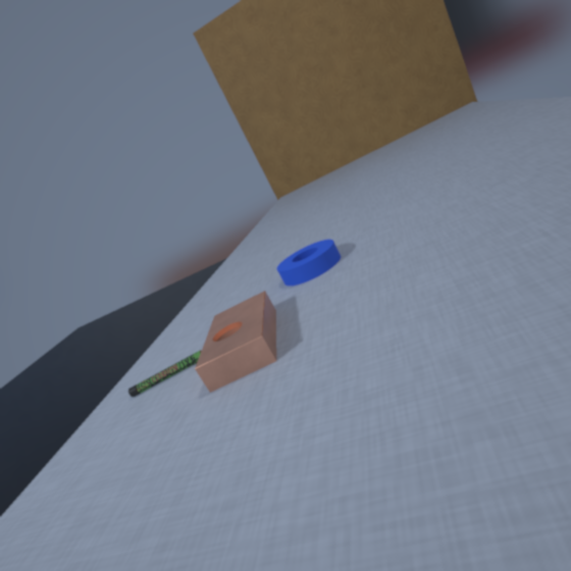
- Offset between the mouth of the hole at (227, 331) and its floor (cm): 0.4 centimetres
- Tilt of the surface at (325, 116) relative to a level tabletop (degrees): 90°
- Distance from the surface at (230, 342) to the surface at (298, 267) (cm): 14.2 centimetres
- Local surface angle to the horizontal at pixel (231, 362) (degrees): 90°
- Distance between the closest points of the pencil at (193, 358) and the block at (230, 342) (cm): 0.5 centimetres
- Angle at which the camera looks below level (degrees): 16°
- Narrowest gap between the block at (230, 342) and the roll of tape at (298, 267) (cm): 5.1 centimetres
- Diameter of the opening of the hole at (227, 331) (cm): 2.8 centimetres
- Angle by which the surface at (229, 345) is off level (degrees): 0°
